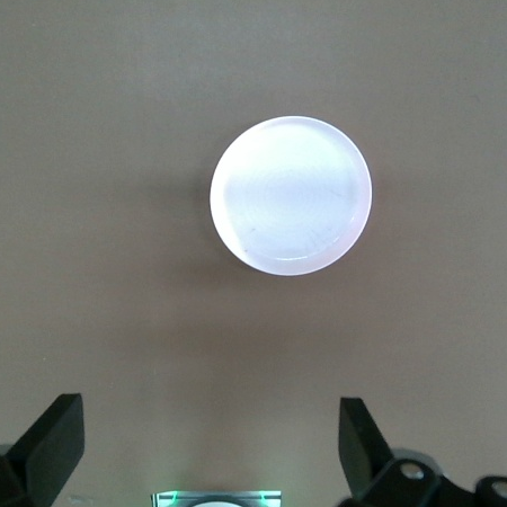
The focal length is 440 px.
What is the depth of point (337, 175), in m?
0.507
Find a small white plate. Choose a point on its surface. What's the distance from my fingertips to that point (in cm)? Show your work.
Where the fingertips would meet: pixel (215, 407), depth: about 16.4 cm
Small white plate: pixel (292, 179), depth: about 51.0 cm
Ahead = object depth - fingertip depth = 51.0 - 16.4 = 34.6 cm
Right of the fingertips: about 6.7 cm
Down from the fingertips: about -14.0 cm
Straight-line distance = sqrt(ahead^2 + right^2 + down^2) = sqrt(34.6^2 + 6.7^2 + (-14.0)^2) = 37.9 cm
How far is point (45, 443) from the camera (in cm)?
12.0
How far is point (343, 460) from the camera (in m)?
0.140
